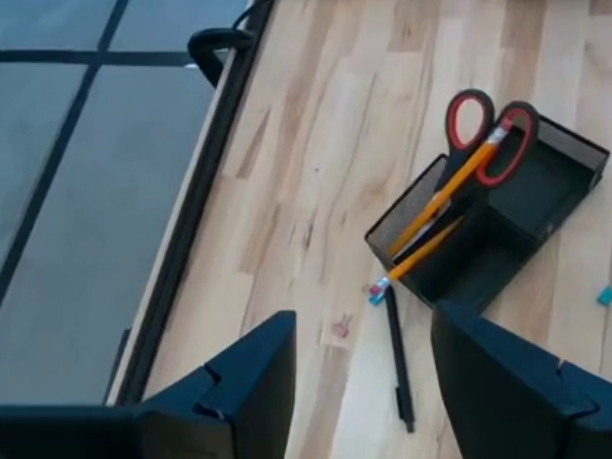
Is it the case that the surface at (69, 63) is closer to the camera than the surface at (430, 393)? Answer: No
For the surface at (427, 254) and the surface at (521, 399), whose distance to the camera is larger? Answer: The surface at (427, 254)
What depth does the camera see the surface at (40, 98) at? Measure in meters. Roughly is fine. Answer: 2.15m
